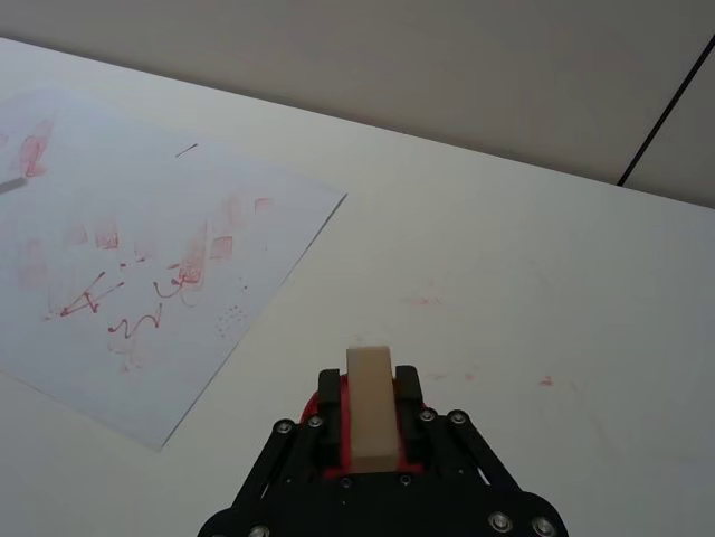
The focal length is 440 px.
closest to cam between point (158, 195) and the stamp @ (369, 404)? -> That's the stamp @ (369, 404).
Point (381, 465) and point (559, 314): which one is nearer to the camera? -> The nearer one is point (381, 465).
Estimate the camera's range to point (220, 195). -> Approximately 31.5 cm.
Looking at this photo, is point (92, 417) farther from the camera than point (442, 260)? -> no
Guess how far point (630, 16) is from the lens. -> Approximately 32.2 cm.
